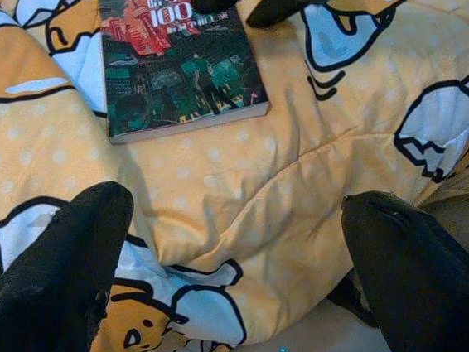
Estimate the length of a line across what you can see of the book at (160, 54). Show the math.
True span: about 14.0 cm
Edge pixels: (104, 66), (246, 36)
Span in the image = sqrt((246 - 104)^2 + (66 - 36)^2) = 145 px
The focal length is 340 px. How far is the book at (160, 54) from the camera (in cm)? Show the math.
Distance = focal length * true span / span in the image = 340 * 14.0 / 145 = 32.8 cm
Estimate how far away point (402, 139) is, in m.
0.325
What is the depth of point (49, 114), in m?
0.277
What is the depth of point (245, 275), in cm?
31.6
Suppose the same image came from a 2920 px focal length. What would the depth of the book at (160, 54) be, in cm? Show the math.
Distance = focal length * true span / span in the image = 2920 * 14.0 / 145 = 281.9 cm
